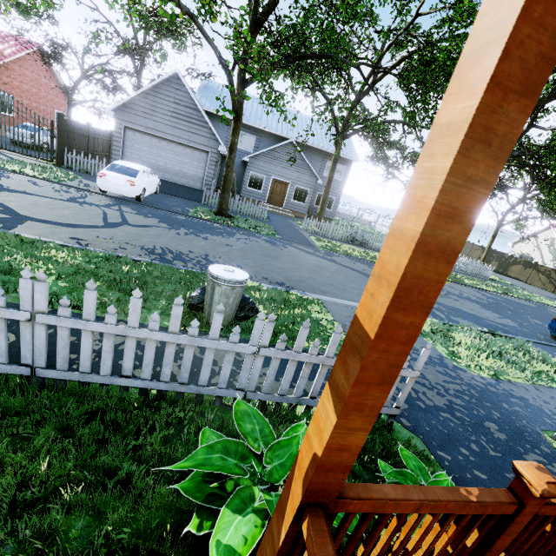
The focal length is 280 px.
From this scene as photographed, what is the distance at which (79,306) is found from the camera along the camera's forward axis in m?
4.06

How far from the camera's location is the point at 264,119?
25062mm

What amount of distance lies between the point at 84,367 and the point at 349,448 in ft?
8.98

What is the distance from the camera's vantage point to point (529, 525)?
4.47 ft

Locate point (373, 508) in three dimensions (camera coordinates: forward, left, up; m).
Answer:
(1.07, -0.37, -0.89)

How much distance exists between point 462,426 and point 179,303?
4186 millimetres

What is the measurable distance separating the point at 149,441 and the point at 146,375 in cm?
65

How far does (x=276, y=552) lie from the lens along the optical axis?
1045mm

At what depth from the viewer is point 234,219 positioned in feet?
47.9

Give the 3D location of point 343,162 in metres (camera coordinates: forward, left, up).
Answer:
(26.75, -6.31, 11.16)

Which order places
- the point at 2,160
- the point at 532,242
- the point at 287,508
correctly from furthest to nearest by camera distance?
1. the point at 532,242
2. the point at 2,160
3. the point at 287,508

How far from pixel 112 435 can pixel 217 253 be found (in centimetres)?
676

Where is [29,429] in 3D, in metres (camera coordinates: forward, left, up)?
(2.29, 2.04, -1.25)

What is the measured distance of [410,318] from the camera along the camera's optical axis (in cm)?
74

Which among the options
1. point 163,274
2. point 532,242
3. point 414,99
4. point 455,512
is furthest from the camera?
point 532,242

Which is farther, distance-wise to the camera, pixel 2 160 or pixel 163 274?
pixel 2 160

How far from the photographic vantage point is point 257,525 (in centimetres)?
156

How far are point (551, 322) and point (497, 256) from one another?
2987 cm

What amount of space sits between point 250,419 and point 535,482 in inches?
67.7

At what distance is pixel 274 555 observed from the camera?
1.05 metres

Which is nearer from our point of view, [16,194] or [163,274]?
[163,274]

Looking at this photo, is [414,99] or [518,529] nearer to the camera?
[518,529]

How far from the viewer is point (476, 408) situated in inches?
175
